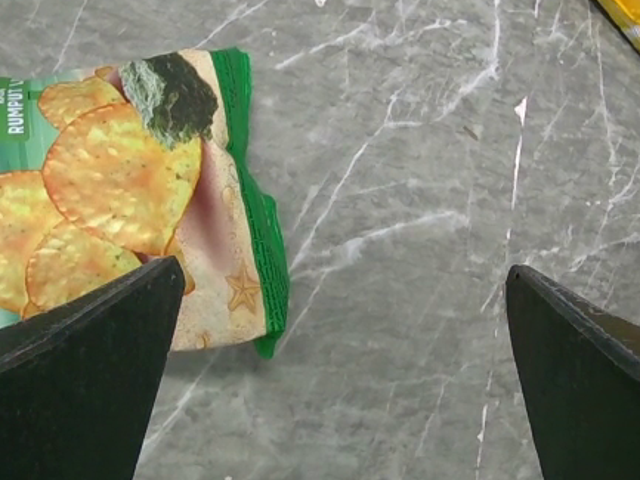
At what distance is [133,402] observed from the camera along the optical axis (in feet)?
0.415

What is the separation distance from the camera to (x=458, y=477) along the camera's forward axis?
0.356m

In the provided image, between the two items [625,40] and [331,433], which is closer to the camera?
[331,433]

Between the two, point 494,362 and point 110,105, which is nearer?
point 110,105

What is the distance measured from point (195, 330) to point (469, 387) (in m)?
0.196

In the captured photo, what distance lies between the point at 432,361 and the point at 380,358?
3.6 centimetres

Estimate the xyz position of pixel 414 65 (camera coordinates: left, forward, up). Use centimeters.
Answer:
(-7.0, 42.0, 13.0)

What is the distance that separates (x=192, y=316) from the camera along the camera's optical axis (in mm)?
257

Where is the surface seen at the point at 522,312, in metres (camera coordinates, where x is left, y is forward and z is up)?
(-0.047, 0.132, -0.017)

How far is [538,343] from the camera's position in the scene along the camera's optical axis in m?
0.121

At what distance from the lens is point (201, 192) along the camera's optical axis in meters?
0.262

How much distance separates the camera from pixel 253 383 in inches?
13.12

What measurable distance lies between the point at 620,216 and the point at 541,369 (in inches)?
15.18

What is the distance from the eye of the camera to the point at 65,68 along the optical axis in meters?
0.341

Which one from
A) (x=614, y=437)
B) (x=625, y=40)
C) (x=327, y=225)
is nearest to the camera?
(x=614, y=437)

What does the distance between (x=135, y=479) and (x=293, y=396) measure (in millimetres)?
90

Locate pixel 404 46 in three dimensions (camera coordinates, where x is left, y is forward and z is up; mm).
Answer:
(-63, 421, 145)

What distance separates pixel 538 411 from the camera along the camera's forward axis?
120 millimetres

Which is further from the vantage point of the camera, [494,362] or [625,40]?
[625,40]

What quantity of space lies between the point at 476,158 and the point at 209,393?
24.4 cm

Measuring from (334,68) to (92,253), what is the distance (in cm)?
22.7

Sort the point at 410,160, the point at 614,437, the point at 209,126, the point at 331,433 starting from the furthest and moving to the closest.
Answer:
the point at 410,160 > the point at 331,433 > the point at 209,126 > the point at 614,437

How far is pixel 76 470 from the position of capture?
0.104 metres
